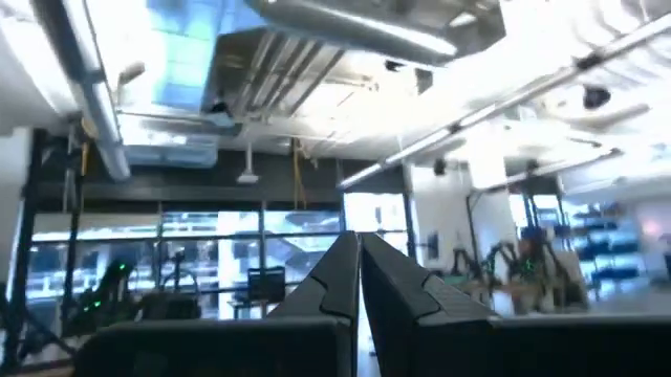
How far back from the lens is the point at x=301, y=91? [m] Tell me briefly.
Close to 3.27 metres.
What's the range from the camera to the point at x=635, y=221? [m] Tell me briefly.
The camera is 3.87 metres from the point at x=635, y=221.
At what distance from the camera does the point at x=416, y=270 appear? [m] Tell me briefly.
It's 0.08 metres away.
